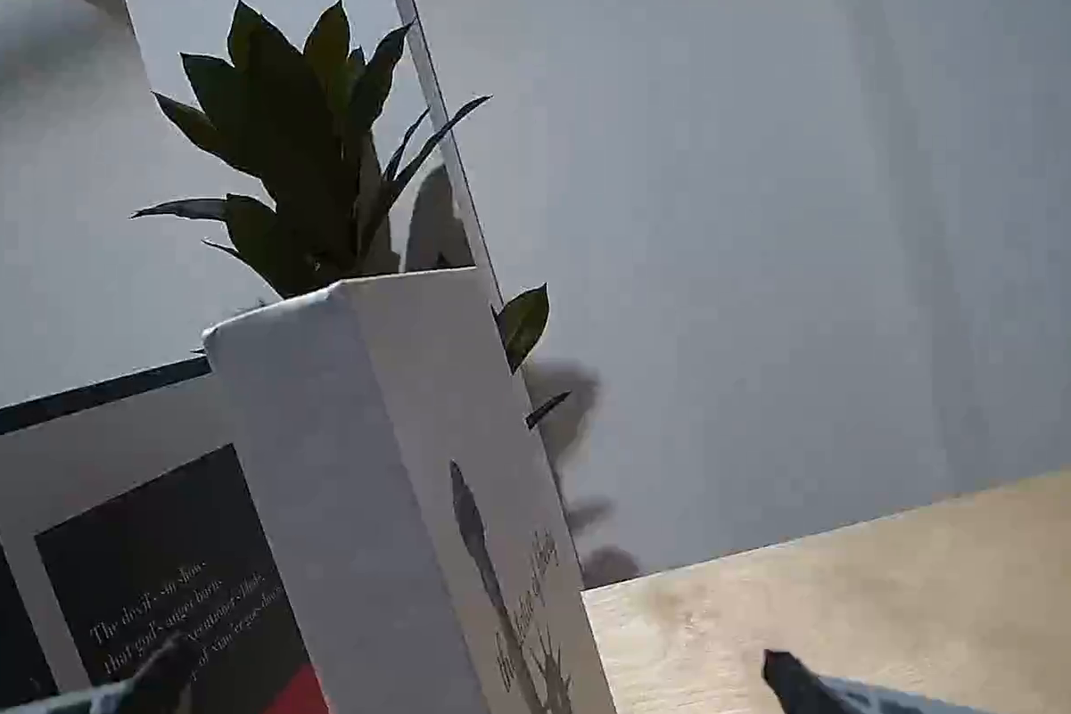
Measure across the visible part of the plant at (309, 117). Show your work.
Real size ≈ 36.4 cm
Opposite edges: (236, 256), (350, 42)
Size in the image = √((350 − 236)² + (256 − 42)²) = 242 px
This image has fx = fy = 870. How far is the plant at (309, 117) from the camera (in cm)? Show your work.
Depth = focal length × real size ÷ size in the image = 870 × 36.4 ÷ 242 = 130.9 cm
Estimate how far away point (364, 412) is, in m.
0.20
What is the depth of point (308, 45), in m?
1.22
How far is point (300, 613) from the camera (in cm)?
22.0
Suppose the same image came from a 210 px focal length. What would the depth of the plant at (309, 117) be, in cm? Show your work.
Depth = focal length × real size ÷ size in the image = 210 × 36.4 ÷ 242 = 31.6 cm
